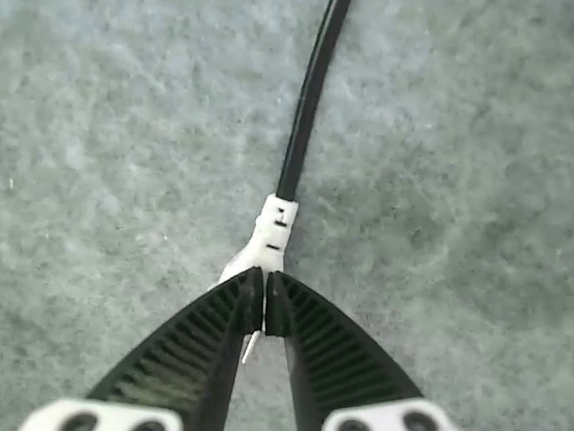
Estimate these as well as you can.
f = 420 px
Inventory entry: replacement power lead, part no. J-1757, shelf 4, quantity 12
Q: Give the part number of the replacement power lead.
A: J-1757
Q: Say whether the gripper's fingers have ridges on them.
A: Yes, the black fingers have ridges along them.
Q: Say which is nearer to the lens: the surface at column 129, row 392 or the spot seen at column 269, row 235.
A: It's the surface at column 129, row 392.
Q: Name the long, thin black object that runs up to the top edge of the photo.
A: A black cable
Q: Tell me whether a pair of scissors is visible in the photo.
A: No
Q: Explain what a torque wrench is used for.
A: A torque wrench is used to tighten a nut or bolt to a specific torque.
